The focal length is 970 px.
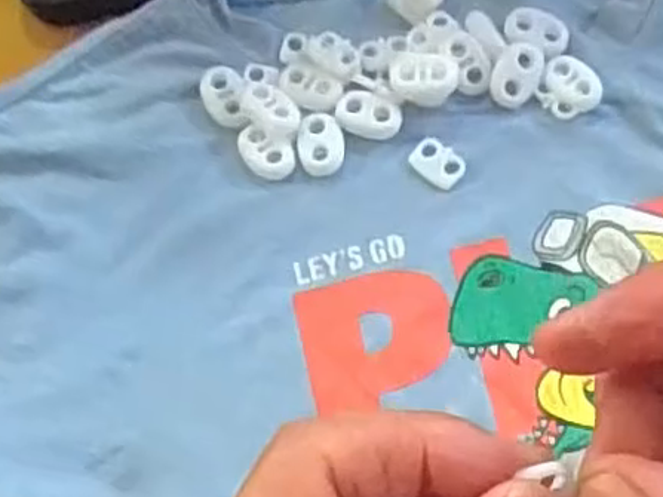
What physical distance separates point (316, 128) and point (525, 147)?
0.229ft

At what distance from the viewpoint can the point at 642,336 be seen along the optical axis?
161 mm

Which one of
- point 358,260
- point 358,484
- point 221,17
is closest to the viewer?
point 358,484

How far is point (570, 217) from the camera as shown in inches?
11.92

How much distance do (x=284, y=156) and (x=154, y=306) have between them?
0.063 m

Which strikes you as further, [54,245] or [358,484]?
[54,245]

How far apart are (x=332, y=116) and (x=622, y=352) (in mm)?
180

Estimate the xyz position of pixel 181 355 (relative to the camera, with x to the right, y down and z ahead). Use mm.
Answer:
(-45, 33, 302)

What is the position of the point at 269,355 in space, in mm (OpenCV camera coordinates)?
(-19, 33, 299)

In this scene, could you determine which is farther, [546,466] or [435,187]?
[435,187]

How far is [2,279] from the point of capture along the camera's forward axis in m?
0.318

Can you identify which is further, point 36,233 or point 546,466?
point 36,233

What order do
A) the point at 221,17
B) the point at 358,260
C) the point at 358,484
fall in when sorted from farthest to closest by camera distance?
the point at 221,17 > the point at 358,260 > the point at 358,484

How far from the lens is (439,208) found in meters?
0.312

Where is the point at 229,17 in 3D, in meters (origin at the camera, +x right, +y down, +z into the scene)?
(-0.035, -0.081, 0.345)

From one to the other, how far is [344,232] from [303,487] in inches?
5.97

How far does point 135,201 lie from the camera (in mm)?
329

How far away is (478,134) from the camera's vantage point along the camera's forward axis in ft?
1.047

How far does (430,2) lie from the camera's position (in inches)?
13.47

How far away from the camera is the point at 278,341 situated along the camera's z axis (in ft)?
0.986

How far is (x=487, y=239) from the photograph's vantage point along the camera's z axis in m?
0.302

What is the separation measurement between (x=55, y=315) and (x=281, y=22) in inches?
4.93

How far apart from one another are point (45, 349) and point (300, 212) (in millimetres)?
89
